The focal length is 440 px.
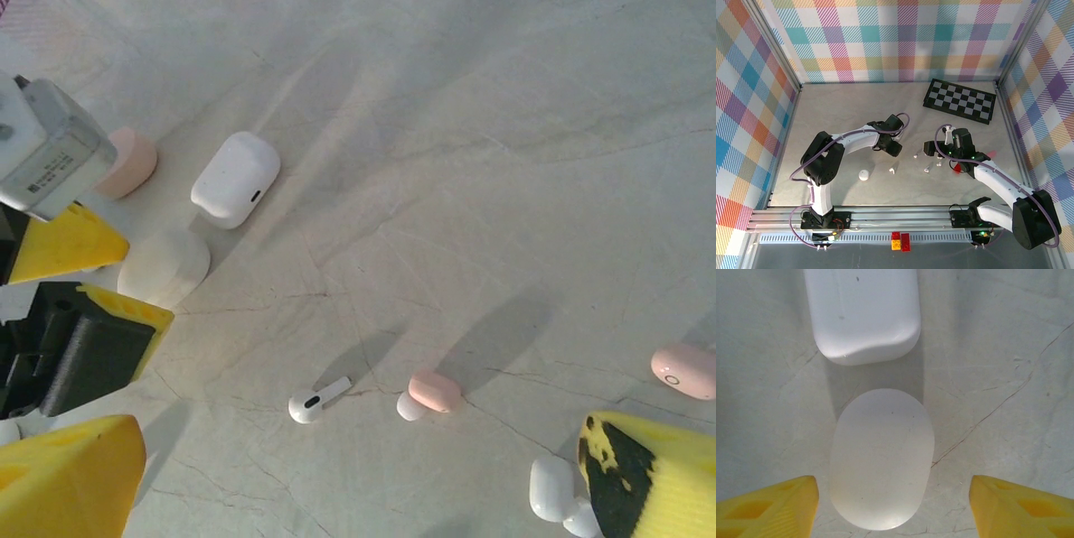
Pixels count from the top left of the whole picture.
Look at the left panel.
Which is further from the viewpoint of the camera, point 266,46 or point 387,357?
point 266,46

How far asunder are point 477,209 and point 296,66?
172 mm

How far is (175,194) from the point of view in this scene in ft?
1.024

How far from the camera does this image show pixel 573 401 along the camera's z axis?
0.167 m

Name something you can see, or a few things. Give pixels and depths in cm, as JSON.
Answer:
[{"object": "pink case", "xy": [126, 162], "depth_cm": 31.1}]

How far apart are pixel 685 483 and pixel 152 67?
0.443 meters

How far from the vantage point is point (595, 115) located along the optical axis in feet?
0.646

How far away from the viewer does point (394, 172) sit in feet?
0.773

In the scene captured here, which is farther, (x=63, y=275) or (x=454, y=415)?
(x=63, y=275)

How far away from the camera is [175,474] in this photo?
237 mm

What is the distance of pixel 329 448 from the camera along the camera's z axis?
0.203 m

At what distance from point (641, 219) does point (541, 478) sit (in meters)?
0.109

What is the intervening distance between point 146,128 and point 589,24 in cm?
31.8

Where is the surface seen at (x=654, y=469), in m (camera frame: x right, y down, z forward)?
(0.049, 0.032, 0.070)

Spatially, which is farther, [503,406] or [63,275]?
[63,275]

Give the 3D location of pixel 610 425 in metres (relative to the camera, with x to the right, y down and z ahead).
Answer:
(0.048, 0.029, 0.082)

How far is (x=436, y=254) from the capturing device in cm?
21.0

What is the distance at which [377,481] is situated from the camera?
18.9 centimetres
